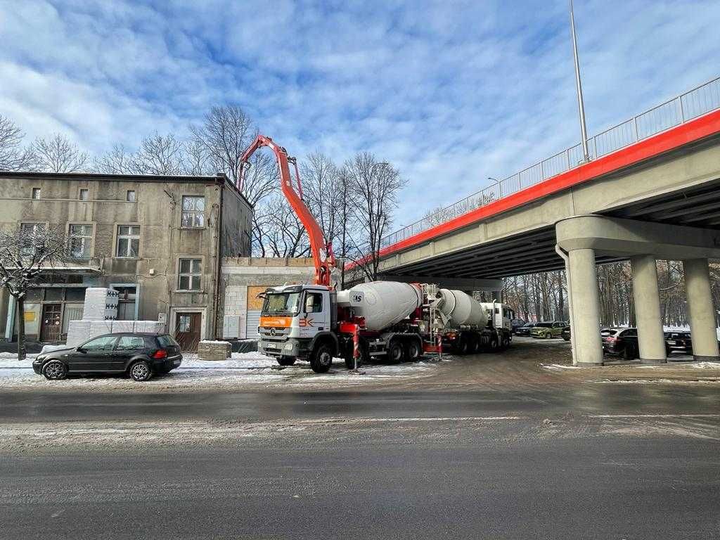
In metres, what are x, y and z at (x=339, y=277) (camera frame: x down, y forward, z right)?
(0.48, 27.86, -1.31)

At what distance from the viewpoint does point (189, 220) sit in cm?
2472

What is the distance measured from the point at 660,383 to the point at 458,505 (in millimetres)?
12208

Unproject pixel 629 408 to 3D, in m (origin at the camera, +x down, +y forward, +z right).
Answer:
(2.84, 8.72, 5.51)

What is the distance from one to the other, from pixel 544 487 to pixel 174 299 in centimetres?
2261

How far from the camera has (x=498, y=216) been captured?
68.8ft

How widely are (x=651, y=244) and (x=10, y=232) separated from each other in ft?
99.0

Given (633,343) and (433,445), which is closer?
(433,445)

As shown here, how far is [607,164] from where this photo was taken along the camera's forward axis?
15086 mm

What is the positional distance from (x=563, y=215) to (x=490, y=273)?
1932cm

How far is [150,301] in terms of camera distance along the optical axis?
23.3 metres

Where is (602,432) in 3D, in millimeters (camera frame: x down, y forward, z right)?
(2565, 6750, 3845)

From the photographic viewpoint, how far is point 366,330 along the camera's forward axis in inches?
694

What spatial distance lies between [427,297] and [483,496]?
648 inches

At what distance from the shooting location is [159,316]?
23.1 metres

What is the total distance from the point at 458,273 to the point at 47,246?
28250mm

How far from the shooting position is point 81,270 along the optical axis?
2258 centimetres

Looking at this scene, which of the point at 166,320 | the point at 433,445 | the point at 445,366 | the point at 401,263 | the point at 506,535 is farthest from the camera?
the point at 401,263

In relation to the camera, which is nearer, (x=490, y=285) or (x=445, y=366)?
(x=445, y=366)

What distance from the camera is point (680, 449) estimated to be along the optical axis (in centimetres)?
579

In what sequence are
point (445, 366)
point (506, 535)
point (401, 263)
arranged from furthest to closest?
point (401, 263)
point (445, 366)
point (506, 535)

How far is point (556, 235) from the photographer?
1816cm
